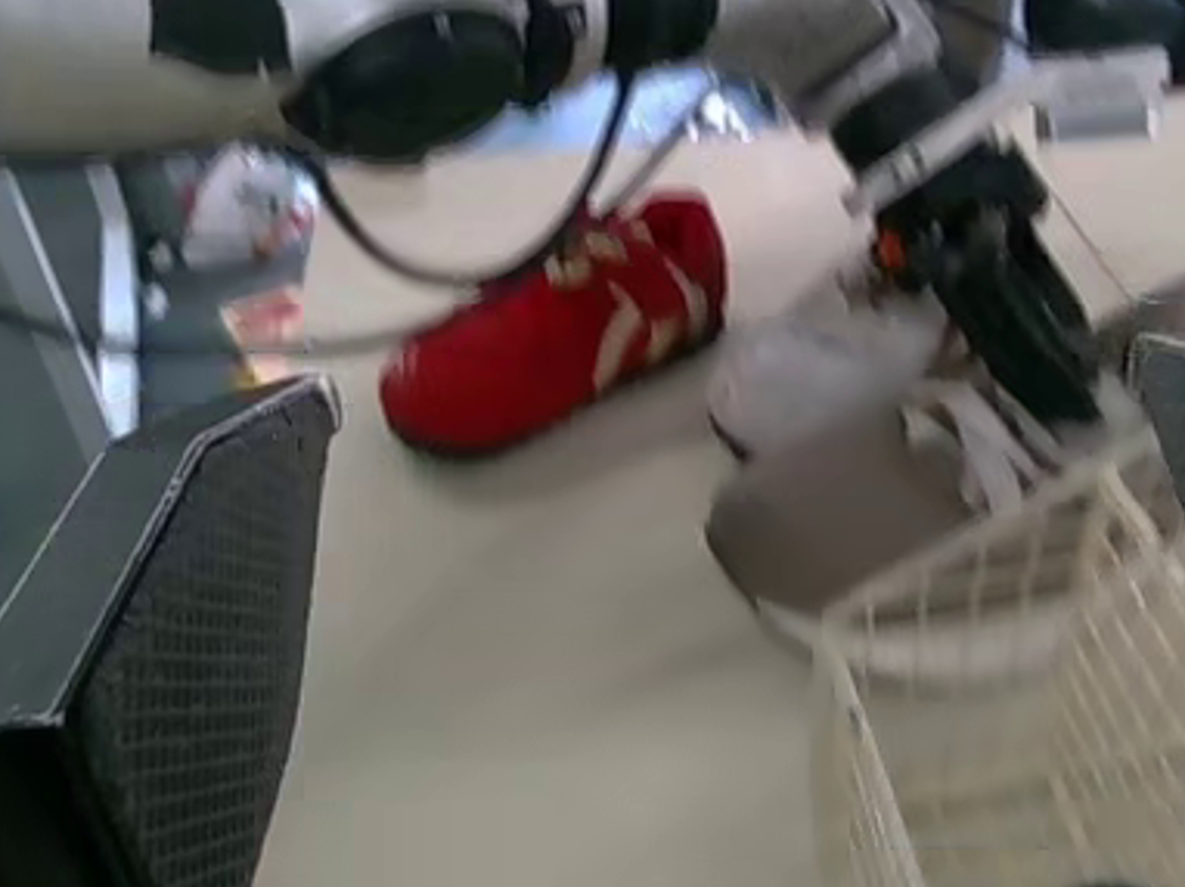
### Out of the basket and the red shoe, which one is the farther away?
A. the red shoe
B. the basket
A

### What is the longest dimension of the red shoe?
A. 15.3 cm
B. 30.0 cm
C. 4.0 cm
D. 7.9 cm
A

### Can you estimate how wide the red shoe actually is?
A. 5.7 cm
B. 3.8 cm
A

